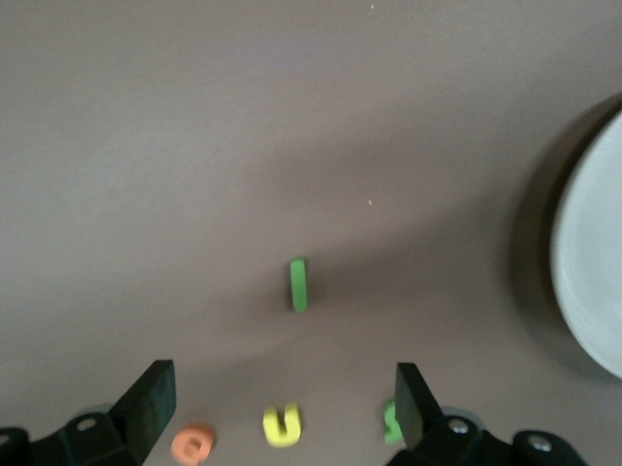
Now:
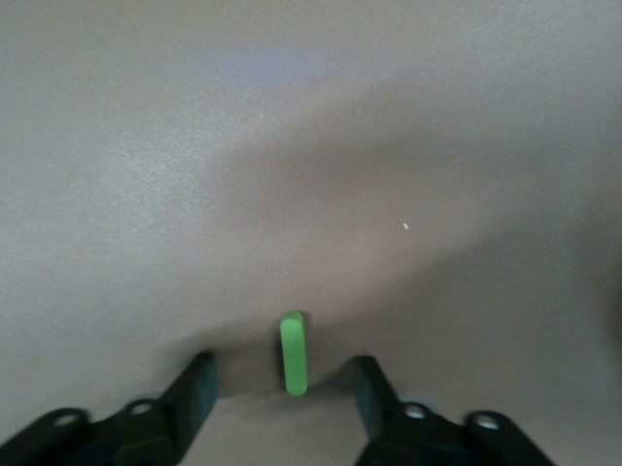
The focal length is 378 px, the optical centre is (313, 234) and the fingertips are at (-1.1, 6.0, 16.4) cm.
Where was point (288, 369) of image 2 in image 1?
[295, 294]
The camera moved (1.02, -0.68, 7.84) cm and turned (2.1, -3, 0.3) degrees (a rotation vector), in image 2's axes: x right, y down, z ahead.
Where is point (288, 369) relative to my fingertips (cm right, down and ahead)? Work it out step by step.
Same point in image 1: (295, 294)
Lens distortion: small
Corrected for the turn = (295, 294) rotated by (-2.1, 3, -0.3) degrees = (315, 308)
Disparity in y = 308 − 369 = -61 px
Pixels from centre = 308 − 234 = 74 px
Depth = (focal length × move down − pixels from centre × move ahead) ÷ disparity = (378 × (-0.68) − 74 × 7.84) ÷ (-61) = (-257.04 − 580.16) ÷ (-61) = -837.2 ÷ (-61) = 13.7 cm
Right of the camera = (x − centre x) × depth ÷ focal length = (288 − 313) × 13.7 ÷ 378 = -0.9 cm
Down from the camera = (y − centre y) × depth ÷ focal length = (369 − 234) × 13.7 ÷ 378 = 4.9 cm
From the fingertips = (right, down, depth) − fingertips = (-0.9, 4.9, 13.7) − (-1.1, 6.0, 16.4) = (0.2, -1.1, -2.7) cm
If I closed now, would that point be between the fingertips? maybe
